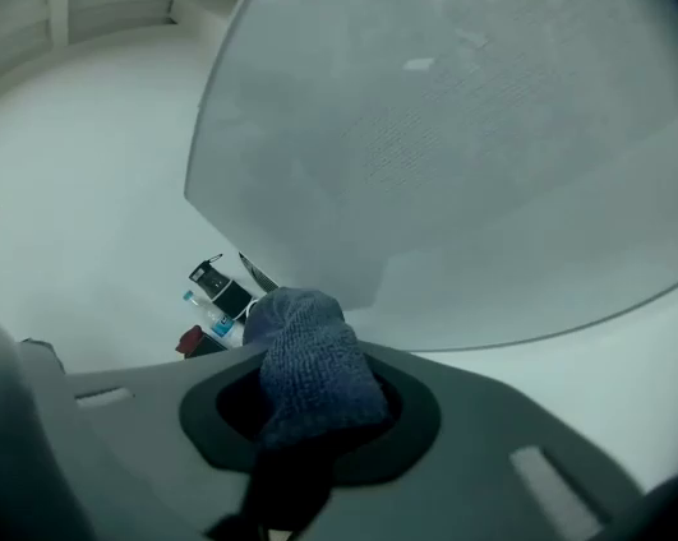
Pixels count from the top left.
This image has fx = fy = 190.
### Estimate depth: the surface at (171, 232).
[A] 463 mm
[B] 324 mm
A

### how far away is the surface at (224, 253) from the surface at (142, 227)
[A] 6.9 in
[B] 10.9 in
B

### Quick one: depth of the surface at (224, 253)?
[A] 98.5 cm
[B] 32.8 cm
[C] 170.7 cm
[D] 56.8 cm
D

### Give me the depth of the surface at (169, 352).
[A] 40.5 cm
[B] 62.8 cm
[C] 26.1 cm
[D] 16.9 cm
A

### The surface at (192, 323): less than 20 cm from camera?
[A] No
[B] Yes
A

